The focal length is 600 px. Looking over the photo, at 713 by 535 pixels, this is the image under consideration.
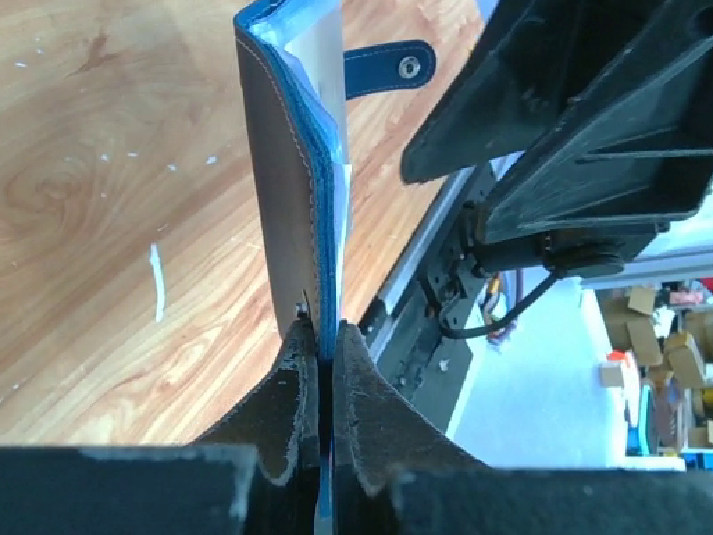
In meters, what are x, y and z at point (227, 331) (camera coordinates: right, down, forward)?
(-0.063, 0.031, 0.289)

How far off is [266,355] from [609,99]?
0.20 metres

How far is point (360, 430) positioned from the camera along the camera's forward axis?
0.08 meters

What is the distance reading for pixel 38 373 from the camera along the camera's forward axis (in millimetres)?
209

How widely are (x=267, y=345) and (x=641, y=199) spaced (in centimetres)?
18.8

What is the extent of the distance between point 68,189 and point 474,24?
531 mm

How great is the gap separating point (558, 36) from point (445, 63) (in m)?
0.37

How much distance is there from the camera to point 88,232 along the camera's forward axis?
23.4cm

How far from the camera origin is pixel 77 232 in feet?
0.75

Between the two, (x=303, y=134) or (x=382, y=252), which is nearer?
(x=303, y=134)

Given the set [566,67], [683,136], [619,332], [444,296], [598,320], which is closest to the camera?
[683,136]

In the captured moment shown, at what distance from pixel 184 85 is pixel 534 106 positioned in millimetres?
164

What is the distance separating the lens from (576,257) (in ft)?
1.50

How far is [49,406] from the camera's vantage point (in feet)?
0.69

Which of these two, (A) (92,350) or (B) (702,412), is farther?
(B) (702,412)

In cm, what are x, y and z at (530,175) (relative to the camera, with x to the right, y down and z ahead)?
(5.0, -2.7, 17.5)

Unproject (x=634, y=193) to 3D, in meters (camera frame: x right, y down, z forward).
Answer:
(0.094, -0.025, 0.206)

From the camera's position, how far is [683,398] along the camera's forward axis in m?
4.00

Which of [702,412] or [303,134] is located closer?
[303,134]

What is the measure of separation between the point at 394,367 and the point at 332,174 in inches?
12.44

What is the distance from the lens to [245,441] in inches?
3.07

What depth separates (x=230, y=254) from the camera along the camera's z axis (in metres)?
0.30

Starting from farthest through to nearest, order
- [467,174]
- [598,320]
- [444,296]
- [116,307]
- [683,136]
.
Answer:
[598,320]
[467,174]
[444,296]
[116,307]
[683,136]
